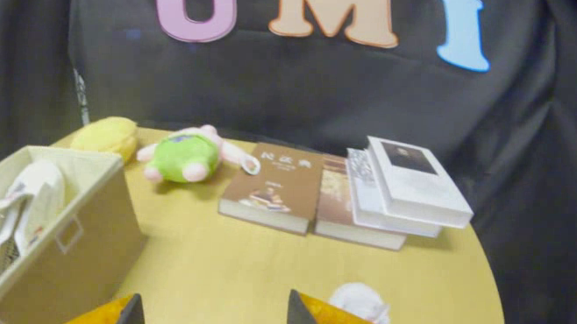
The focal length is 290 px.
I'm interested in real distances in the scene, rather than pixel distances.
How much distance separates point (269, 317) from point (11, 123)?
0.947 metres

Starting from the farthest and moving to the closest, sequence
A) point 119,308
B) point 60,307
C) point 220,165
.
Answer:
point 220,165
point 60,307
point 119,308

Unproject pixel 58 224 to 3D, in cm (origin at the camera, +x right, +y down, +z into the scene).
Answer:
(-20.9, 6.3, 19.7)

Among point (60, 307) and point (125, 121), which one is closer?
point (60, 307)

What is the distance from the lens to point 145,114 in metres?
0.912

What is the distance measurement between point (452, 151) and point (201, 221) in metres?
0.784

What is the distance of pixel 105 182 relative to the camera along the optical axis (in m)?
0.285

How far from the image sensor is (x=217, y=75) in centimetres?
83.7

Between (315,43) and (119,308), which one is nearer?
(119,308)

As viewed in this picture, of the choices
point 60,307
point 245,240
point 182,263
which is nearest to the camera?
point 60,307

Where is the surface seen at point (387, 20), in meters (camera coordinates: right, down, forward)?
(0.305, -0.455, 0.690)

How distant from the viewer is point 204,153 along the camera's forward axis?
0.514 metres

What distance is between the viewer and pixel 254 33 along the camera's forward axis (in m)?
0.766

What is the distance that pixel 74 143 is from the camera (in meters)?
0.541

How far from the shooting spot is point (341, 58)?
30.45 inches

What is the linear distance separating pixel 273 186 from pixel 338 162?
205 mm

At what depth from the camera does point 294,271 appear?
0.400 metres

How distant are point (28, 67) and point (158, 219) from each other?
2.543ft

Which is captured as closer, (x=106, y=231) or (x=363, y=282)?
(x=106, y=231)

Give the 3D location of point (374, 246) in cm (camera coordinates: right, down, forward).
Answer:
(15.8, 16.2, 47.0)

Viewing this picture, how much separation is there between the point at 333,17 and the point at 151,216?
74.0cm

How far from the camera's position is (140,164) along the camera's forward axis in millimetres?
589

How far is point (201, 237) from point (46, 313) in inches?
11.00
